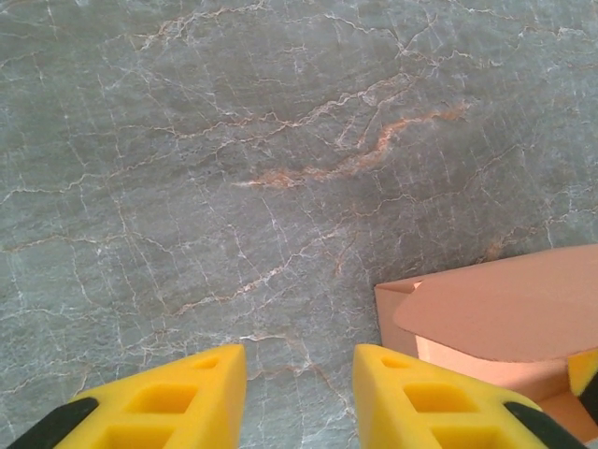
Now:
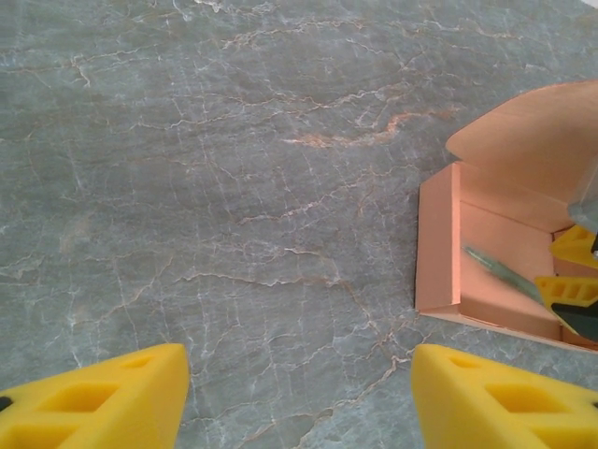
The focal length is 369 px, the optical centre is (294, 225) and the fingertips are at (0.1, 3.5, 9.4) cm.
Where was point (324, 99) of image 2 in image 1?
[293, 114]
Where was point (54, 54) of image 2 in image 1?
out of view
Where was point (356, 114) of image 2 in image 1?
[336, 131]
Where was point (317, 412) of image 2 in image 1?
out of view
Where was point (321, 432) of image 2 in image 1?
out of view
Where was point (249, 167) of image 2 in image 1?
[189, 232]
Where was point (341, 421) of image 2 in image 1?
out of view
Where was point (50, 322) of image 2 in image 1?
out of view
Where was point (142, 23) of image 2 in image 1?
[7, 17]
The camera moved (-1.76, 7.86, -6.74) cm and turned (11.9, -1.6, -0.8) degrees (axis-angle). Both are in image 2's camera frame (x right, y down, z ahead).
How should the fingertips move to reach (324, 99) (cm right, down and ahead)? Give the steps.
In image 1: (293, 114)
Lens distortion: small
Without the rotation = (293, 114) rotated by (-11.9, 1.6, 0.8) degrees = (304, 194)
Disparity in y = 194 - 99 = 95 px
Pixels from centre = 194 - 225 = -31 px
Depth = (focal length * move down - pixels from centre * move ahead) / disparity = (369 * 7.86 - (-31) * (-6.74)) / 95 = (2900.34 - 208.94) / 95 = 2691.4 / 95 = 28.3 cm
Right of the camera = (x - centre x) * depth / focal length = (324 - 294) * 28.3 / 369 = 2.3 cm
Down from the camera = (y - centre y) * depth / focal length = (99 - 225) * 28.3 / 369 = -9.7 cm
From the fingertips = (right, down, depth) - fingertips = (2.3, -9.7, 28.3) - (0.1, 3.5, 9.4) = (2.2, -13.2, 18.9) cm
Between the fingers? no
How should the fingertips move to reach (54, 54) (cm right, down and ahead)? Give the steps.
In image 1: out of view, so can't triangulate
Estimated depth ≈ 22.0 cm
Right of the camera ≈ -14.5 cm
Down from the camera ≈ -10.3 cm
From the fingertips = (right, down, depth) - fingertips = (-14.5, -10.3, 22.0) - (0.1, 3.5, 9.4) = (-14.6, -13.8, 12.6) cm
Between the fingers? no
